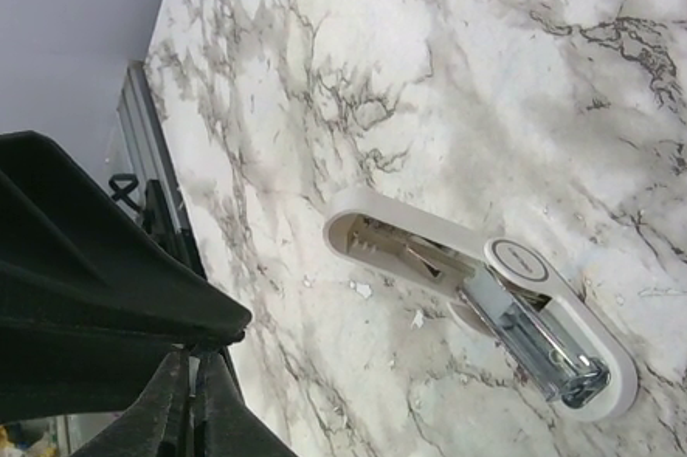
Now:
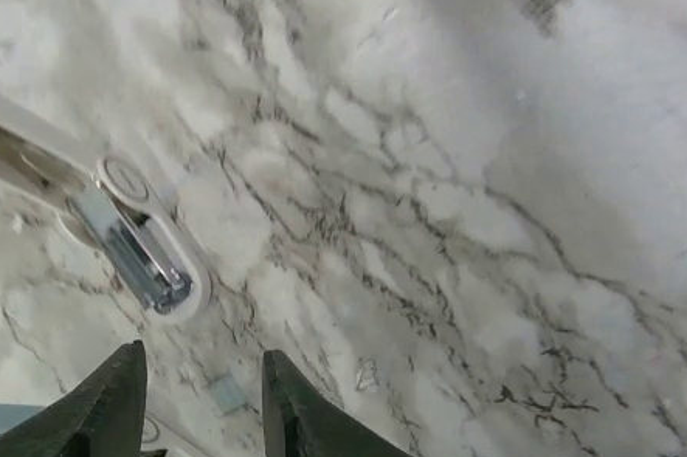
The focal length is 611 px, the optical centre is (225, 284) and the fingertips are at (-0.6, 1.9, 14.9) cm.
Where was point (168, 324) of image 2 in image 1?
[584, 422]
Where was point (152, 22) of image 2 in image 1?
[540, 96]
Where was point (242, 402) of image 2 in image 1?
out of view
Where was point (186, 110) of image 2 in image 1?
[587, 178]
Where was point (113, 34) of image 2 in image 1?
[500, 120]
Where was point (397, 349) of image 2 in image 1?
out of view
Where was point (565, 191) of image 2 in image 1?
out of view
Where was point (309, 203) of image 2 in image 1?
out of view
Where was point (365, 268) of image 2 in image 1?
out of view
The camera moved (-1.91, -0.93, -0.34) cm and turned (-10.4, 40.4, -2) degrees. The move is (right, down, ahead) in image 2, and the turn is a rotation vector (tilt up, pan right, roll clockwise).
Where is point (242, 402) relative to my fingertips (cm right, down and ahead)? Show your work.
In image 1: out of view, so can't triangulate
Estimated depth ≈ 22.4 cm
Right of the camera = (x - centre x) · depth / focal length = (242 - 225) · 22.4 / 611 = 0.6 cm
Down from the camera = (y - centre y) · depth / focal length = (402 - 284) · 22.4 / 611 = 4.3 cm
From the fingertips = (right, down, depth) - fingertips = (0.6, 4.3, 22.4) - (-0.6, 1.9, 14.9) = (1.2, 2.4, 7.5) cm
Is that point where the fingertips would close? no
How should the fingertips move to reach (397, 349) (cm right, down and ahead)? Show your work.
In image 1: out of view, so can't triangulate
Estimated depth ≈ 19.9 cm
Right of the camera = (x - centre x) · depth / focal length = (397 - 225) · 19.9 / 611 = 5.6 cm
Down from the camera = (y - centre y) · depth / focal length = (349 - 284) · 19.9 / 611 = 2.1 cm
From the fingertips = (right, down, depth) - fingertips = (5.6, 2.1, 19.9) - (-0.6, 1.9, 14.9) = (6.2, 0.2, 5.0) cm
Is that point where the fingertips would close? no
